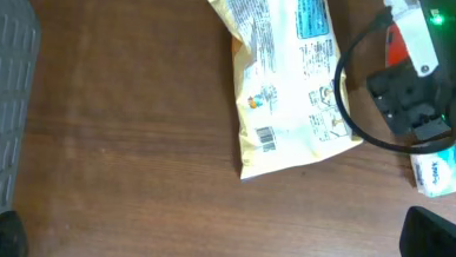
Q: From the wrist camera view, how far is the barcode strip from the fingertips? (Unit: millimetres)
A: 297
